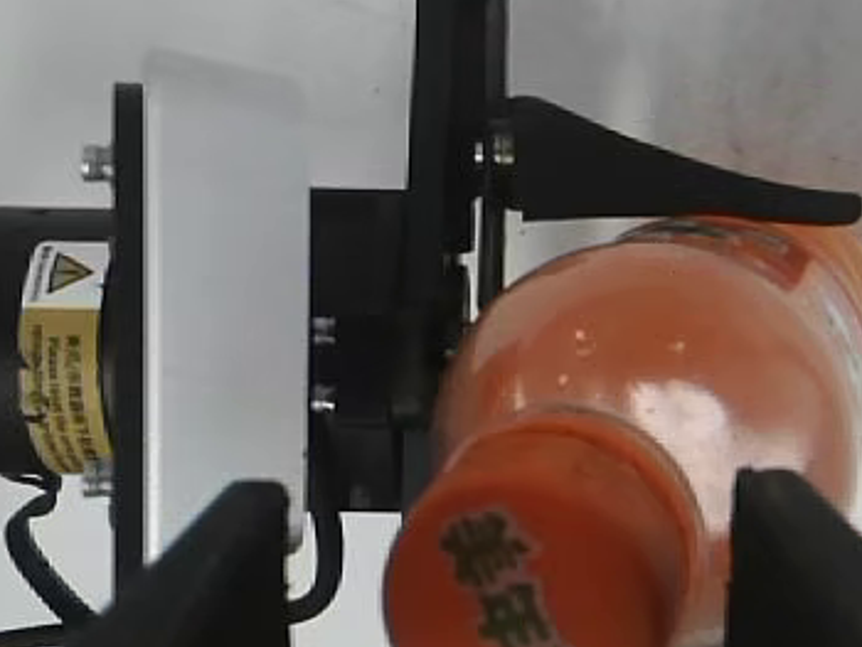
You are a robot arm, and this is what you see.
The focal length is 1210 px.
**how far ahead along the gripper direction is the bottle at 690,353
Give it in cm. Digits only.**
3

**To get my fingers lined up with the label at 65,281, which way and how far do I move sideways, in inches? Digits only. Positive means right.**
-3

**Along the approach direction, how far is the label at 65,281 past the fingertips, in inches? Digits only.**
4

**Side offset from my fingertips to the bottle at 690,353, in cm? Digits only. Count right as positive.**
2

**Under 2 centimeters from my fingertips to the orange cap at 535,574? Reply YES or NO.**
YES

